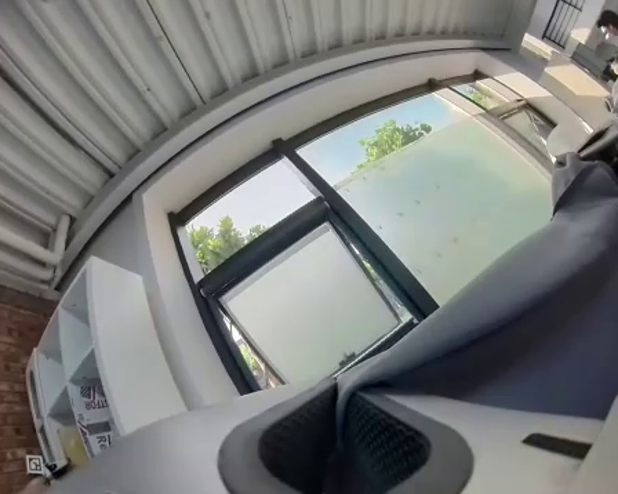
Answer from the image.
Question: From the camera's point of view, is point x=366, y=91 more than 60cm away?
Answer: yes

